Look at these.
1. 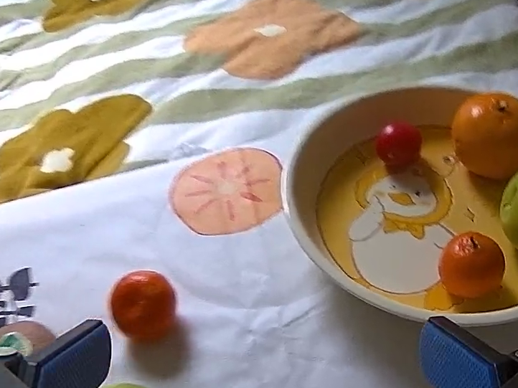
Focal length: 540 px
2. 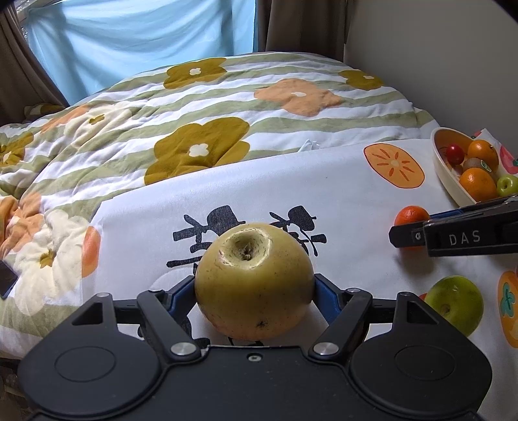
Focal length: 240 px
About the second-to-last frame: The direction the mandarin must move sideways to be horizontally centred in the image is right.
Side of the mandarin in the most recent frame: right.
